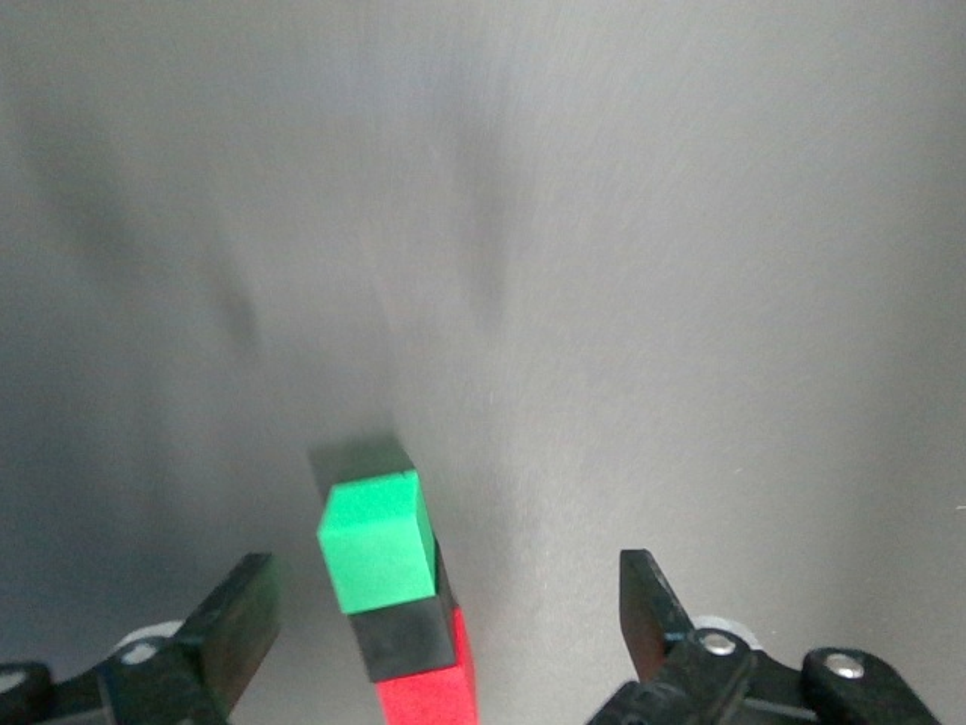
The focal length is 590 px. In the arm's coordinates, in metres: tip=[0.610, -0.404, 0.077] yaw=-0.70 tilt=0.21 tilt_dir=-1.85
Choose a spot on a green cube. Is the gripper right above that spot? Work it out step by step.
Green cube: pixel (378, 539)
Where the gripper would land: (445, 463)
Error right in the picture ≈ -0.025 m
Error up in the picture ≈ -0.008 m
Picture right, in the arm's axes = (cos(yaw), sin(yaw)) = (cos(-0.70), sin(-0.70)) = (0.765, -0.644)
Picture up, in the arm's axes = (-sin(yaw), cos(yaw)) = (0.644, 0.765)
Move = error right × picture right + error up × picture up = -0.025 × (0.765, -0.644) + (-0.008) × (0.644, 0.765) = (-0.024, 0.010) m
Goal = tip + move = (0.610, -0.404) + (-0.024, 0.010) = (0.586, -0.394) m
Distance to move = √((-0.024)² + 0.010²) = 0.026 m
Lined up (within 0.02 m)? 0.026 ≥ 0.02, so no
